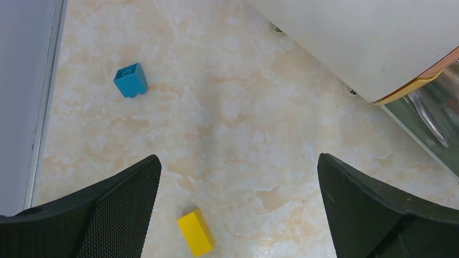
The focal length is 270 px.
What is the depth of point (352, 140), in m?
0.342
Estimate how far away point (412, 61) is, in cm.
16.7
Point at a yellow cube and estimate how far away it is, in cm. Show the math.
Location: (194, 228)
Edge pixels: (187, 214), (206, 252)
Apparent size = sqrt((206 - 187)^2 + (252 - 214)^2) = 42 px
Actual size ≈ 5.0 cm
Distance = focal length * actual size / apparent size = 270 * 5.0 / 42 = 32.1 cm
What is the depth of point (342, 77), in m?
0.247
